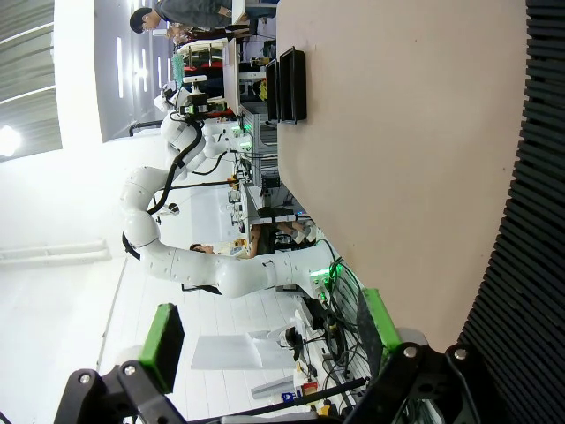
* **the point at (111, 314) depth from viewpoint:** 324.3 cm
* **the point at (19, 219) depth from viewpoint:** 350.7 cm
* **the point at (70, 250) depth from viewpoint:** 391.3 cm
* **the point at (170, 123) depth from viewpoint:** 100.9 cm
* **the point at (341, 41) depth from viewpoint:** 50.0 cm
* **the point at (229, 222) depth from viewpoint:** 278.6 cm
